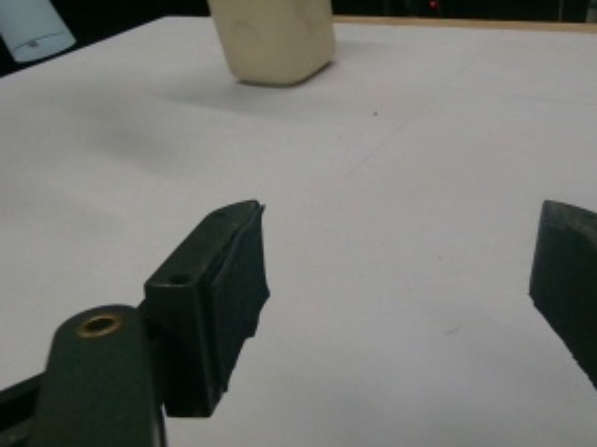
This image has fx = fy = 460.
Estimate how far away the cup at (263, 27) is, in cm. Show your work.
Physical size: about 9.6 cm
Edges: (216, 27), (332, 27)
Apparent size = 332 - 216 = 116 px
Distance from the camera = focal length * physical size / apparent size = 460 * 9.6 / 116 = 38.1 cm
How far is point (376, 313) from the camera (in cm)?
18.1
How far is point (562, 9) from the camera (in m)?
1.493
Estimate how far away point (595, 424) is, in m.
0.136
